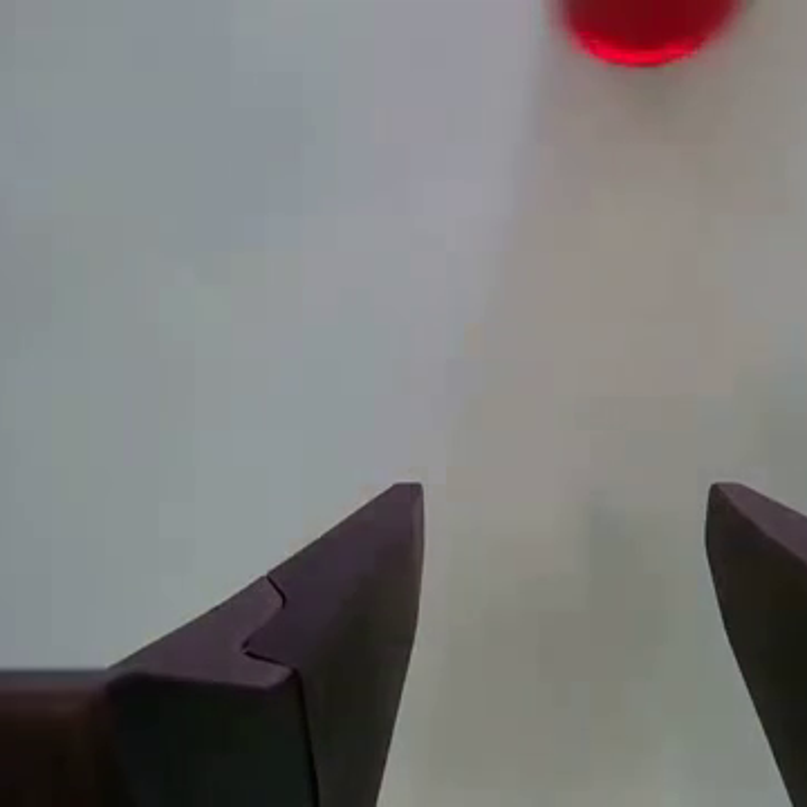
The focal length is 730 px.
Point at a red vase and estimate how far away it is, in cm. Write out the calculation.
Pixel: (635, 32)
Edges: (574, 32), (713, 32)
Span in the image = 713 - 574 = 139 px
True span ≈ 3.9 cm
Distance from the camera = focal length * true span / span in the image = 730 * 3.9 / 139 = 20.5 cm
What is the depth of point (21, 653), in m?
0.222
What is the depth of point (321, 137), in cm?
23.3
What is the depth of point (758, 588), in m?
0.089
